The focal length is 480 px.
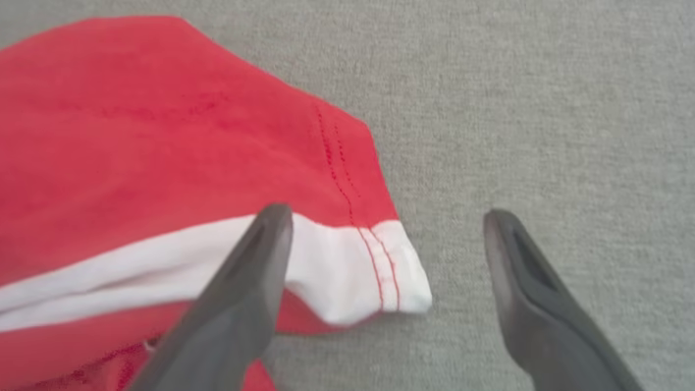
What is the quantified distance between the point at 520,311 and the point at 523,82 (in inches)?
5.49

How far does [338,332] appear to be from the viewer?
0.528 feet

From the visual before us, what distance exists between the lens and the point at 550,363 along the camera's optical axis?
2.96 inches

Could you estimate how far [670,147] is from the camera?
0.576ft

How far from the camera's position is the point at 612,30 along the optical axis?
208mm

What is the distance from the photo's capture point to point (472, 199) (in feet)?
0.573

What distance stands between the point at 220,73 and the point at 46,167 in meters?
0.065

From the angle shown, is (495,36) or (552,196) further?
(495,36)

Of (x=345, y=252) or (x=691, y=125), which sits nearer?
(x=345, y=252)

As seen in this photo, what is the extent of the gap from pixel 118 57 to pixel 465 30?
0.477 feet

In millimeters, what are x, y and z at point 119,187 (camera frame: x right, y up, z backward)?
(-72, 3, -157)

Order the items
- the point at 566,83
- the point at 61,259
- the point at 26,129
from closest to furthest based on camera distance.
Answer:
the point at 61,259
the point at 26,129
the point at 566,83

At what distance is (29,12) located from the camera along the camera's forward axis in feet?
0.856

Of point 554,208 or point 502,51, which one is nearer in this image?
point 554,208

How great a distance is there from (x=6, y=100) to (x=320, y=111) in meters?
0.111

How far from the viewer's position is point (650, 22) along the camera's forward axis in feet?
0.686

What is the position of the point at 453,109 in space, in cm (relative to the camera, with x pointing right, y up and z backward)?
(4.3, 3.5, -19.5)

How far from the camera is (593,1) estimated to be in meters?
0.219

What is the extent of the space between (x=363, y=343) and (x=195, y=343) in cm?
9.2

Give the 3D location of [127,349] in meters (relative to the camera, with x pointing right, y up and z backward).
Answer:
(-0.063, -0.044, -0.144)

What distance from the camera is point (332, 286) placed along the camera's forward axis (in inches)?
5.52

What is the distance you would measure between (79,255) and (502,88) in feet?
0.536

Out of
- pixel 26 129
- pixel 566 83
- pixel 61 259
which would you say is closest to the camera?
pixel 61 259
